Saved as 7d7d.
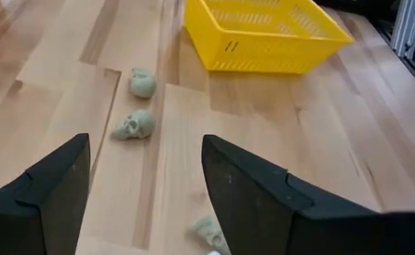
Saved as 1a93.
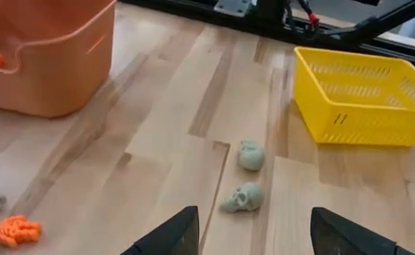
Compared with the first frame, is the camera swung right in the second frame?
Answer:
no
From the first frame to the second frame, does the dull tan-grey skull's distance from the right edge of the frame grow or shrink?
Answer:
shrink
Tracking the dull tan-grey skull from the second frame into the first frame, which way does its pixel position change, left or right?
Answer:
left
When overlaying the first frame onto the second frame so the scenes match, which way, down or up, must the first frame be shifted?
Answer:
down
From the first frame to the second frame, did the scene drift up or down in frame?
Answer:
down
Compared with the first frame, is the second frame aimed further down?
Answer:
no
